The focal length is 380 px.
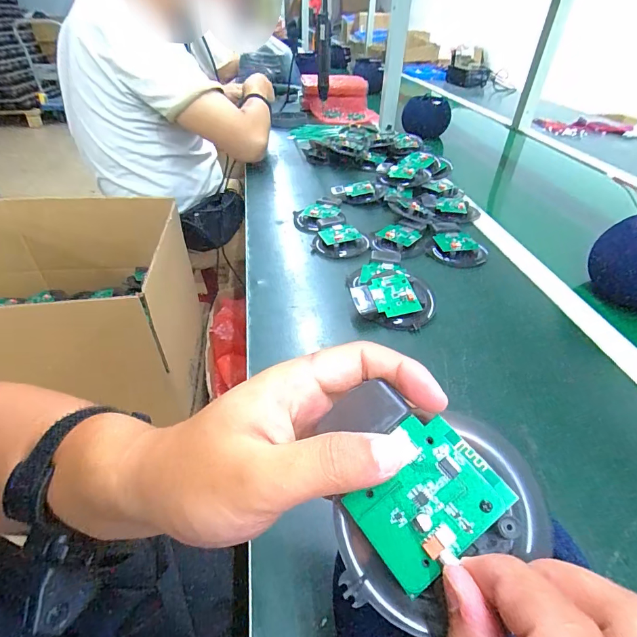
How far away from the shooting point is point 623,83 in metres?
1.210

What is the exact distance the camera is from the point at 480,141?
1.245 meters

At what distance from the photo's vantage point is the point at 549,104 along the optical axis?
1.242 meters

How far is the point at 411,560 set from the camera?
0.156 m

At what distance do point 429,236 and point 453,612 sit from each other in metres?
0.546

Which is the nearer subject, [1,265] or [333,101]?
[1,265]

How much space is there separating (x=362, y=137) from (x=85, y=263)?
2.458 ft

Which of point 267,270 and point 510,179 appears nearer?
point 267,270

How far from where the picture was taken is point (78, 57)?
0.732 meters

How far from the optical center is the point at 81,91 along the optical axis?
0.772 m

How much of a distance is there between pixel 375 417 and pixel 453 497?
1.83 inches

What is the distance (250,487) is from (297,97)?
1.431 metres

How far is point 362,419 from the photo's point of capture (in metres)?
0.180

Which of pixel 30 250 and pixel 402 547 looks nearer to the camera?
pixel 402 547

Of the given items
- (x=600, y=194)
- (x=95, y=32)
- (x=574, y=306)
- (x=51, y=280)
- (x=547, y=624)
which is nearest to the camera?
(x=547, y=624)

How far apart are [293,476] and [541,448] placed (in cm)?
27.9

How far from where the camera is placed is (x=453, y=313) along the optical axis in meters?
0.483

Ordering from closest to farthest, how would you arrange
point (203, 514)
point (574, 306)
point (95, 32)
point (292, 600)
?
point (203, 514), point (292, 600), point (574, 306), point (95, 32)

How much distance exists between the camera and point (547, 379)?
0.396 m

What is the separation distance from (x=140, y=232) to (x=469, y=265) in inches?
28.73

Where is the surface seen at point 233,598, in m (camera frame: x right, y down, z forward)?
(-0.089, 0.294, 0.397)

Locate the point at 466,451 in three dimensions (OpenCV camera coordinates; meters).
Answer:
(0.066, 0.060, 0.170)

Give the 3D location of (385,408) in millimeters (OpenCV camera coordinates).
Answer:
(32, 43, 181)
